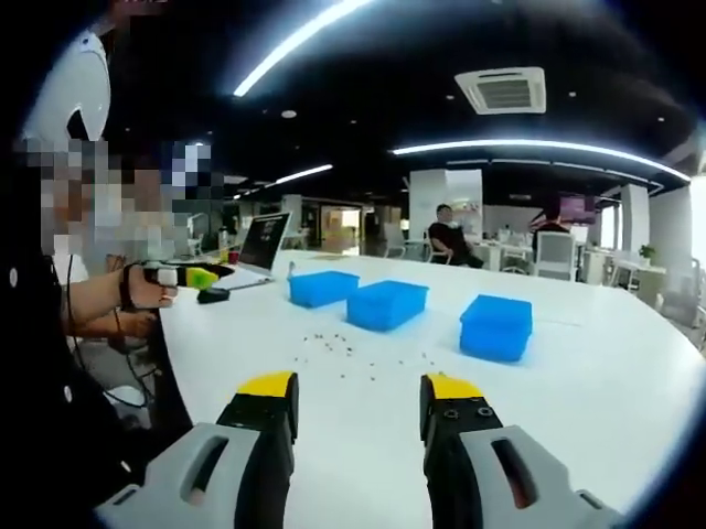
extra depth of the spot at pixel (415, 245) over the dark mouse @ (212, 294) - 3167 millimeters
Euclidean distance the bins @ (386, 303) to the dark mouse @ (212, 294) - 453 millimeters
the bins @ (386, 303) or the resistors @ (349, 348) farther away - The bins
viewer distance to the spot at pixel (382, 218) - 4762 millimeters
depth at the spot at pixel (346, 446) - 161 millimeters
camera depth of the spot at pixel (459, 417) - 66 millimeters
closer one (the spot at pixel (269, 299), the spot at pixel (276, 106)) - The spot at pixel (269, 299)
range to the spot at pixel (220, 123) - 2614 millimeters
